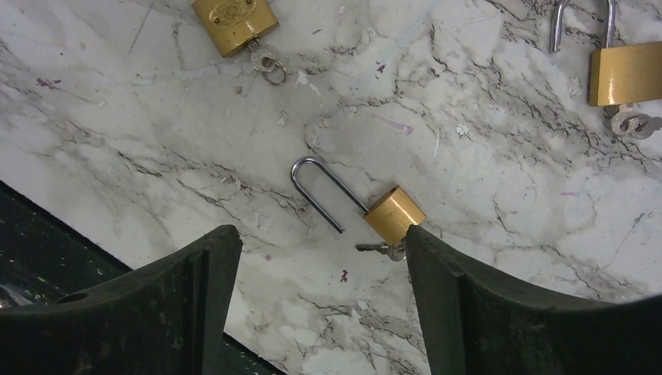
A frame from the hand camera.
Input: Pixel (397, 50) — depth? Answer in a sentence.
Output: From where the picture was taken, pixel (397, 50) is about 194 mm away.
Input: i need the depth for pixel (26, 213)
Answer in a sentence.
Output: In camera coordinates, pixel (26, 213) has a depth of 226 mm.
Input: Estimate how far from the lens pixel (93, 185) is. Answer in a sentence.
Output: The z-distance from the camera to pixel (93, 185) is 220 mm.
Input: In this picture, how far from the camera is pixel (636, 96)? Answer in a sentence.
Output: From the viewpoint of this photo, pixel (636, 96) is 185 mm away.
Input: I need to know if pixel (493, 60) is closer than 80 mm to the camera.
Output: No
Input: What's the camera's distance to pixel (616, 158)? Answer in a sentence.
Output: In this image, the depth of pixel (616, 158) is roughly 208 mm.
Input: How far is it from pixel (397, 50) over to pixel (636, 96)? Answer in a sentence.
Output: As the crow flies, pixel (397, 50) to pixel (636, 96) is 134 mm.
